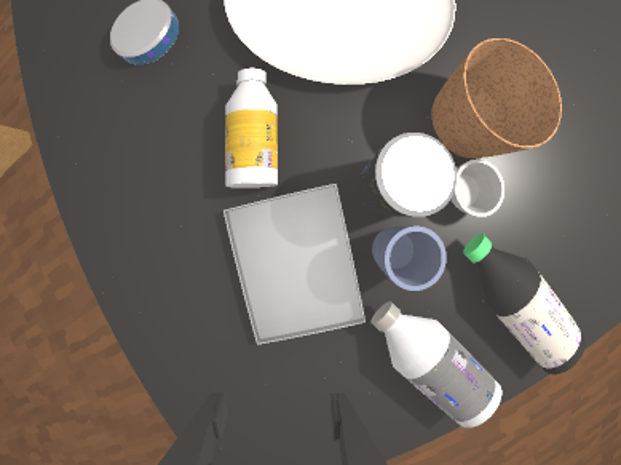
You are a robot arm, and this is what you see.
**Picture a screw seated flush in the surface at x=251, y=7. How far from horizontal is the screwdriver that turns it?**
68 degrees

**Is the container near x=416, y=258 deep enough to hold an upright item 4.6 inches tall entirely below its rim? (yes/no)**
no

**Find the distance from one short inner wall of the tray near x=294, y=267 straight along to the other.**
5.9 inches

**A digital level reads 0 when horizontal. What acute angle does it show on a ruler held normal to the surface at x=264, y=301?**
90 degrees

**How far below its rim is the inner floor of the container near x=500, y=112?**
4.2 inches

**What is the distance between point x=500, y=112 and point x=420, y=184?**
8.2 inches

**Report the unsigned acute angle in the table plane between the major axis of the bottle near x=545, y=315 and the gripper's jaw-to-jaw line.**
42 degrees

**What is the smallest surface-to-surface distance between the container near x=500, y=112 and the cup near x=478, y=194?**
0.2 inches

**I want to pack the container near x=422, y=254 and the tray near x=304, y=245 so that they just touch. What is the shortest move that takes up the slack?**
0.9 inches

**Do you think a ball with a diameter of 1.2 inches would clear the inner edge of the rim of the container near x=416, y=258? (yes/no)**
yes

